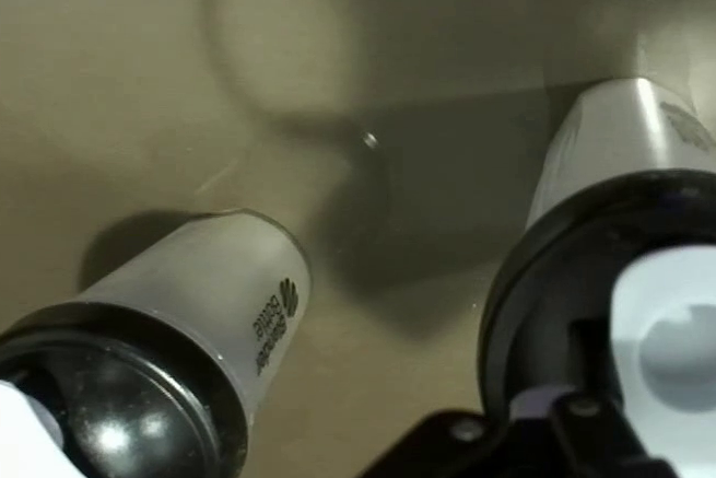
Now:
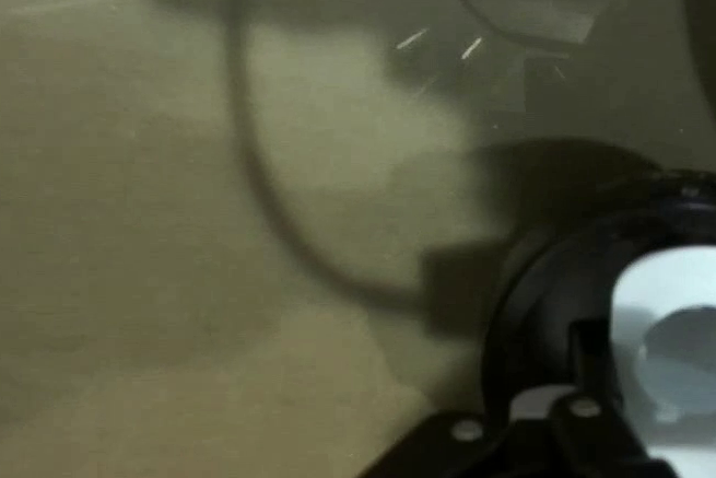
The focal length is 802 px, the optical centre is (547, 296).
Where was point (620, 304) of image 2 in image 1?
moved
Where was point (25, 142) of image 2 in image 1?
hidden
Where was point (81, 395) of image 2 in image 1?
out of view
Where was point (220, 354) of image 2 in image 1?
out of view
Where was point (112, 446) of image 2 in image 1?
out of view
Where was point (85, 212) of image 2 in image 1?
hidden
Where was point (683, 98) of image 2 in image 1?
out of view
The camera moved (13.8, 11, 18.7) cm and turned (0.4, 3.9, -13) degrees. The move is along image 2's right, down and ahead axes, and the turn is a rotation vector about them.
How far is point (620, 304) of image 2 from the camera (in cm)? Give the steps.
Match in image 1: it moved, so can't triangulate
Depth by eye ≈ 16.0 cm
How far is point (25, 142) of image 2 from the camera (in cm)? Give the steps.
Match in image 1: hidden, so can't triangulate
Depth by eye ≈ 24.7 cm
